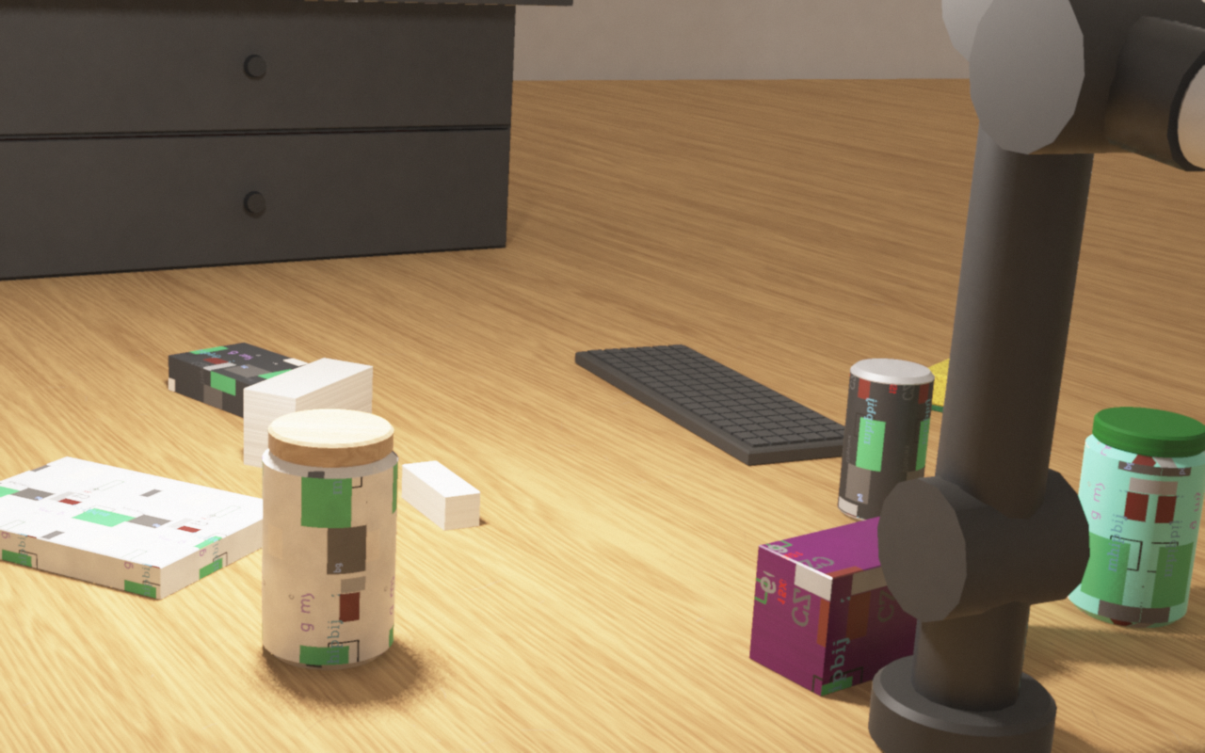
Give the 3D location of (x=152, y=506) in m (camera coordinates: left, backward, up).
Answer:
(0.325, -1.237, -0.094)

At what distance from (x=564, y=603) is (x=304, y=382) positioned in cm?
37.4

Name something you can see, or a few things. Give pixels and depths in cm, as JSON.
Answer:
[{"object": "block", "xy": [441, 495], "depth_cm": 128.8}, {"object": "jar", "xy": [329, 538], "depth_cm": 101.6}]

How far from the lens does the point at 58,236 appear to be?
203.2cm

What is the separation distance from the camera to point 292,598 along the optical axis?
102.9 centimetres

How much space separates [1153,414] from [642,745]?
0.464 m

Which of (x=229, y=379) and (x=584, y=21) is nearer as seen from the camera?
(x=229, y=379)

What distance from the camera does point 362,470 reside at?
1016 millimetres

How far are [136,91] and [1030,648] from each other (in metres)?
1.339

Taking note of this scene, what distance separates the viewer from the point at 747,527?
4.376 ft

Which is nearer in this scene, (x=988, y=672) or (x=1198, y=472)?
(x=988, y=672)

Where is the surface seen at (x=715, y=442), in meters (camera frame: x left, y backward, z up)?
(-0.101, -1.530, -0.059)

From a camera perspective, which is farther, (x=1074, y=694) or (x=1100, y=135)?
(x=1074, y=694)

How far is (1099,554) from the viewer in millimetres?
1176

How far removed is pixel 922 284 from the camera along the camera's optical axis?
2.304 metres

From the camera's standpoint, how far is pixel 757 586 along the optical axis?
107.9cm

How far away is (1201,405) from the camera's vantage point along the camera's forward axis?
177.1 centimetres

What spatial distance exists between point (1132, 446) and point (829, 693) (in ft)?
0.920
